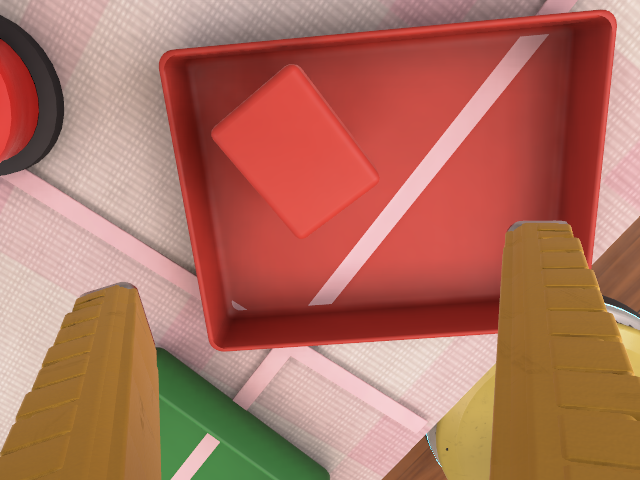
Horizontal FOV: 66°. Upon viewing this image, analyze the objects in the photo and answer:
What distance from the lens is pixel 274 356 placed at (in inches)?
15.66

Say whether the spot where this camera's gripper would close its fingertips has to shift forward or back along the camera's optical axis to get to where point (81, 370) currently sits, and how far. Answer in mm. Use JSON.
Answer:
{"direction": "back", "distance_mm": 57}

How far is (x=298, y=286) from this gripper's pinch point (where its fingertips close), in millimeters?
211

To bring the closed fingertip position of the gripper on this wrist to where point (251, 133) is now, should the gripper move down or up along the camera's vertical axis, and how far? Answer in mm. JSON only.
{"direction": "up", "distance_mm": 74}

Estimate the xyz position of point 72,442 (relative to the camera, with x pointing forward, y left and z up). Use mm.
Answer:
(88, 45, -36)

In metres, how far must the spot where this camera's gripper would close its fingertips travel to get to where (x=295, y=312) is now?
0.22

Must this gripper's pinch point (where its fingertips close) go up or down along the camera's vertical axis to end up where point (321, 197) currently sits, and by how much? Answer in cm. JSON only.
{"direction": "up", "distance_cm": 4.1}

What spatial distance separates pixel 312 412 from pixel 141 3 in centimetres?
33.7

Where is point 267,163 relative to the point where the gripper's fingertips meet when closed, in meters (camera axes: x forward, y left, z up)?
(0.097, 0.029, 0.059)

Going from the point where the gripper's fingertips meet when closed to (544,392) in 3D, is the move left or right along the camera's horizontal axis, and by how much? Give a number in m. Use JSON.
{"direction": "right", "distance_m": 0.036}

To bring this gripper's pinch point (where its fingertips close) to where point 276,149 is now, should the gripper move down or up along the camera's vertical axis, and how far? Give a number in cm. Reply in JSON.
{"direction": "up", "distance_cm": 6.6}

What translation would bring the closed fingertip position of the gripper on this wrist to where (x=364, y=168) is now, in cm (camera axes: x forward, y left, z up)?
(9.8, -2.3, 5.6)

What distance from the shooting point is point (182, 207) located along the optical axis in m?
0.36

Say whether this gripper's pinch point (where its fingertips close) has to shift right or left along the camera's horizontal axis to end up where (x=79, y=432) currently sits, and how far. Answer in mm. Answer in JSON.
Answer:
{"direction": "left", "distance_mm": 45}

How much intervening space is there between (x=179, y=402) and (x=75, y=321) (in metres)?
0.25

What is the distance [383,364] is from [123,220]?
0.770 ft

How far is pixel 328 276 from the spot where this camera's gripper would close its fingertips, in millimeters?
206

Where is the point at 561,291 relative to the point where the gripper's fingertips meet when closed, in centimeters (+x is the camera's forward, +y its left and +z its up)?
(-6.0, -5.3, 0.6)

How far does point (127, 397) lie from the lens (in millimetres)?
102

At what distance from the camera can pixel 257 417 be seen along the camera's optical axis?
0.42 m
